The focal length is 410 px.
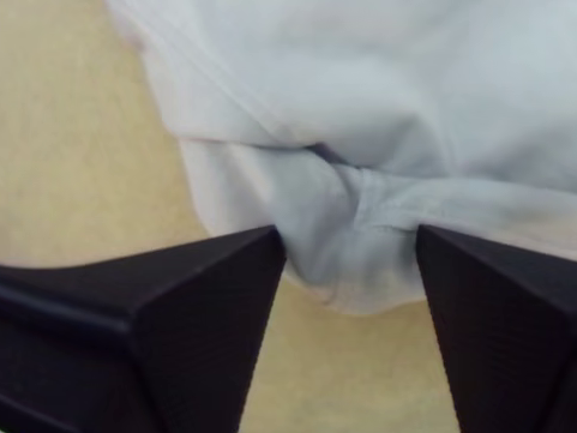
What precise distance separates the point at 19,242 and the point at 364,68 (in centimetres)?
17.6

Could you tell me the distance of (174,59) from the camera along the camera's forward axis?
11.7 centimetres

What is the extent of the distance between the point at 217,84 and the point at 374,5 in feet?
0.173

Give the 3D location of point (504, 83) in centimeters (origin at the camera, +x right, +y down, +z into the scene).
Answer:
(6.6, -3.9, 10.9)

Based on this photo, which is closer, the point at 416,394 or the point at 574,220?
the point at 574,220

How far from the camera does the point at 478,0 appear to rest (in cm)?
10.2

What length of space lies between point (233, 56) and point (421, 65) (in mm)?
57

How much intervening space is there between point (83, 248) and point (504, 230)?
165 mm

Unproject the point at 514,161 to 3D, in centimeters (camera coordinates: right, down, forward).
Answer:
(7.2, -1.6, 11.8)

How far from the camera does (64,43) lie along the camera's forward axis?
5.16 inches

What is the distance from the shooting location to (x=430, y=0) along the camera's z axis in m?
0.104

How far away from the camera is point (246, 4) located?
111 millimetres

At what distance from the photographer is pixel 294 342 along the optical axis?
0.170 meters

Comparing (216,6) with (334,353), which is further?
(334,353)

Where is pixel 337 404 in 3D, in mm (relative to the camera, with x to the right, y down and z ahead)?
(20, 93, 185)

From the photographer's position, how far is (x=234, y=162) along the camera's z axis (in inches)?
4.94

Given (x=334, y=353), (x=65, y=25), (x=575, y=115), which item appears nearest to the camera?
(x=575, y=115)

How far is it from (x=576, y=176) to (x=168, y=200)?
0.482ft

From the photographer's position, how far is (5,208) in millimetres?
165

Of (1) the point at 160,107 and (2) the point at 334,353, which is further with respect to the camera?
(2) the point at 334,353

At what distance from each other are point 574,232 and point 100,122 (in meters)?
0.177

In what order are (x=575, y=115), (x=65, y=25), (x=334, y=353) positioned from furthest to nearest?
(x=334, y=353) > (x=65, y=25) > (x=575, y=115)

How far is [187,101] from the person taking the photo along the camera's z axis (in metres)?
0.121
